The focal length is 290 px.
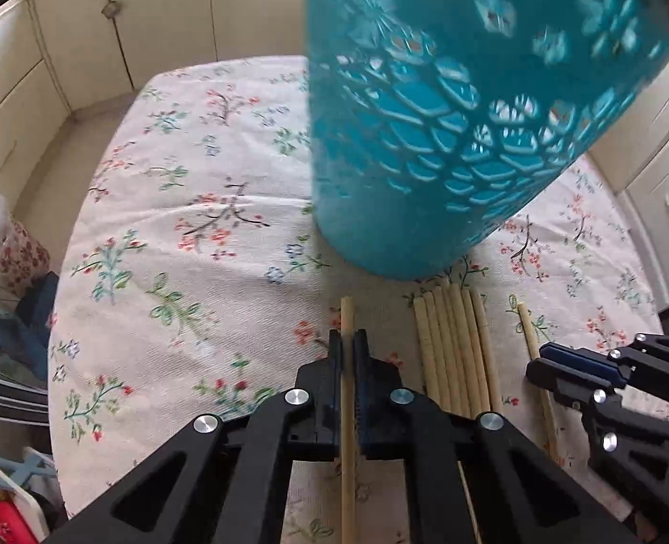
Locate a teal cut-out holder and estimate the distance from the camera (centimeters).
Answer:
(445, 136), 6.2 centimeters

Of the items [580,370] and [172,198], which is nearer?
[580,370]

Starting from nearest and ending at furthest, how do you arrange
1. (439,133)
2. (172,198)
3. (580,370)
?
(439,133) → (580,370) → (172,198)

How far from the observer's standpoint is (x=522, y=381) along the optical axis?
132mm

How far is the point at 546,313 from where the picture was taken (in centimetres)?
15.1

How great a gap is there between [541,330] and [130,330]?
0.235 meters

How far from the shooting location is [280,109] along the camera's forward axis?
20.0cm

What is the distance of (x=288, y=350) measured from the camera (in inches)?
5.16

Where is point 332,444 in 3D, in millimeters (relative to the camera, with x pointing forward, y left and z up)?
(68, 1, -46)

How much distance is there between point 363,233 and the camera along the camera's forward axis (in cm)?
12.3

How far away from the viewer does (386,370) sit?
9.6cm

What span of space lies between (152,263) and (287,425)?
11.9 cm

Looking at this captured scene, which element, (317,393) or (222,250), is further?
(222,250)

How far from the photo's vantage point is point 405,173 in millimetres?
80

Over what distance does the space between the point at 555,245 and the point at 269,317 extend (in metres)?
0.206

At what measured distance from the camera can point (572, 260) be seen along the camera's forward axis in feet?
0.562

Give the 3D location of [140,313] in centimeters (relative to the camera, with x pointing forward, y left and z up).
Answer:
(12.7, 10.1, -2.2)

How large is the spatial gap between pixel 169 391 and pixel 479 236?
0.155 m
